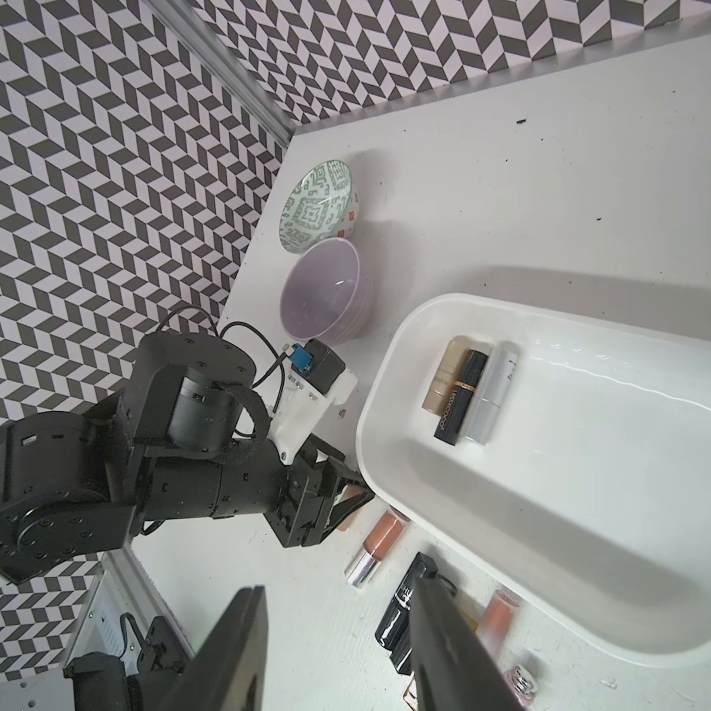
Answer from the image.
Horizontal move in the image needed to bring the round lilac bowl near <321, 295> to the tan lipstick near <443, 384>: right.
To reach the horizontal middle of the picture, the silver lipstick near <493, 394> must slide left.
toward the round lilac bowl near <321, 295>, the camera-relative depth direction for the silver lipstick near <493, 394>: farther
